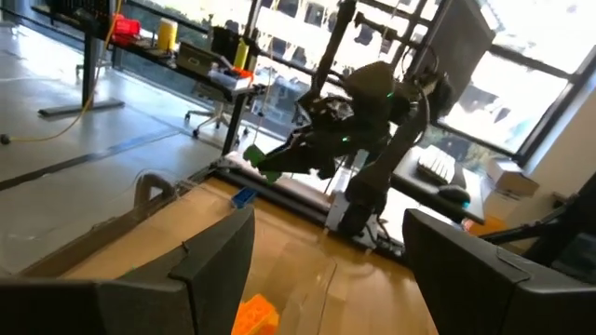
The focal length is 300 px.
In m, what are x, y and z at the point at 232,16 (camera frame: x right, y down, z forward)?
(-0.771, -1.730, 3.361)

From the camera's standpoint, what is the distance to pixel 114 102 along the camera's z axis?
303.6cm

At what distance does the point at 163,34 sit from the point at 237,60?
0.535 m

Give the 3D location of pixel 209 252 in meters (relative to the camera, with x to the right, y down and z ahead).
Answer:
(-0.021, 0.020, 0.071)

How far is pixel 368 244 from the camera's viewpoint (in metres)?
0.690

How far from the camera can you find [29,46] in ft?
11.551

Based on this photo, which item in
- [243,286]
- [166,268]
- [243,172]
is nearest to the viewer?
[166,268]

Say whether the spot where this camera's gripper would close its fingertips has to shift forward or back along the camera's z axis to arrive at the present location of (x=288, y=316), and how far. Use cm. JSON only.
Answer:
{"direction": "forward", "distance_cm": 35.5}

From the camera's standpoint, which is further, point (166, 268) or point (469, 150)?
point (469, 150)

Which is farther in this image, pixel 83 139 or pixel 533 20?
pixel 533 20

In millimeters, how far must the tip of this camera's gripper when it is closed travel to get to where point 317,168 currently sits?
359

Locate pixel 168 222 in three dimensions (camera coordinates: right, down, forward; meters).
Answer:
(-0.245, 0.097, 0.552)

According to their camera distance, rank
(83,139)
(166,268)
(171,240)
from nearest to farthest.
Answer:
(166,268) < (171,240) < (83,139)

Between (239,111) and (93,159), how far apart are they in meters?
1.089

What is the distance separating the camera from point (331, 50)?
1125mm

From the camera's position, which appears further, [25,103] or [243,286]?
[25,103]

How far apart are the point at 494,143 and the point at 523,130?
0.290 meters

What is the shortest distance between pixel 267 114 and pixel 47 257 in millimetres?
3248

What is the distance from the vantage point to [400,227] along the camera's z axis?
83.2cm

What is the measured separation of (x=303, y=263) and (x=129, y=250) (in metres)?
0.302

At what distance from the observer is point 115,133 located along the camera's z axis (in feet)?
8.350

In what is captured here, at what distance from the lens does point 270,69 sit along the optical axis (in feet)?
11.211

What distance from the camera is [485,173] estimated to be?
321.3 cm

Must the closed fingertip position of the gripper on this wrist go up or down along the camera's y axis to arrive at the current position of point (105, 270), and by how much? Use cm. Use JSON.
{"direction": "down", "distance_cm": 12.5}

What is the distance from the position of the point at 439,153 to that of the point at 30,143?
100.78 inches

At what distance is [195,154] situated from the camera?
2.692m

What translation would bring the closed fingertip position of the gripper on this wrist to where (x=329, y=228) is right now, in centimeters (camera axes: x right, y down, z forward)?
(5.6, 11.7, 59.2)
